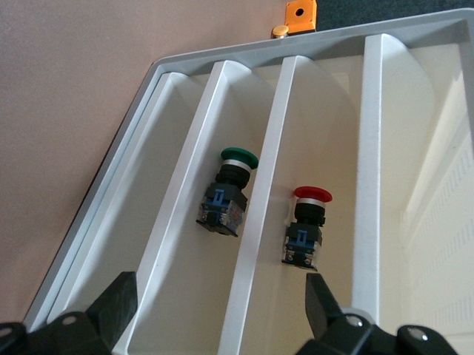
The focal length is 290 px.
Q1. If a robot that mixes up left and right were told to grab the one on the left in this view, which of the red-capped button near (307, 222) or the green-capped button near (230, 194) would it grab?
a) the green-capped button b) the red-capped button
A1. b

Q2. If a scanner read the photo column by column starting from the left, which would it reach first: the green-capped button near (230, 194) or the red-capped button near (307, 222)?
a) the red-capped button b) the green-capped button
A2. b

